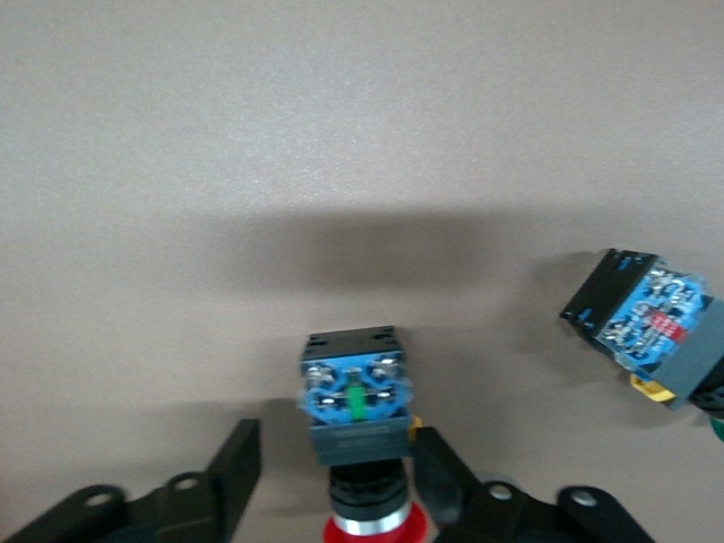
Distance of the red button @ (354,420) from camera < 20 centimetres? (Y/N)
=> Y
What's the range from the camera to point (83,384)?
=> roughly 17.4 centimetres
Which of these two is further from the camera: point (463,500), point (129,336)?
=> point (129,336)
Is point (161,519) farther from the camera than point (539,351), or is it the other way around?
=> point (539,351)
How far away from the viewer does point (260,23) sit?
=> roughly 15.1 centimetres
